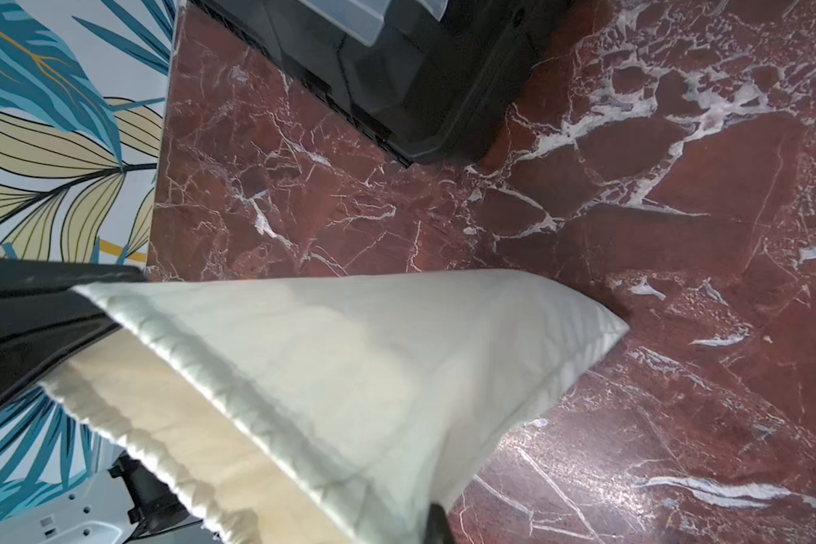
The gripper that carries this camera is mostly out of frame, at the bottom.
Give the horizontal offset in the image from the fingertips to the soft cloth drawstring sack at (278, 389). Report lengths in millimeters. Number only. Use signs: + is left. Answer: 33
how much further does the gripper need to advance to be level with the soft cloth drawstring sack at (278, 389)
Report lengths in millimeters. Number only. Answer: 15
